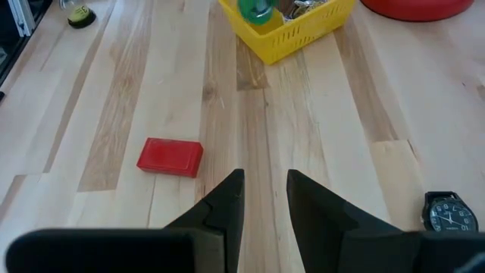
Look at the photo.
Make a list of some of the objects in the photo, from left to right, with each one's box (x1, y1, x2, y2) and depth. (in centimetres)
- red box: [136, 138, 203, 177]; 25.2 cm
- yellow plastic basket: [218, 0, 355, 64]; 27.8 cm
- black wristwatch: [422, 192, 478, 231]; 19.1 cm

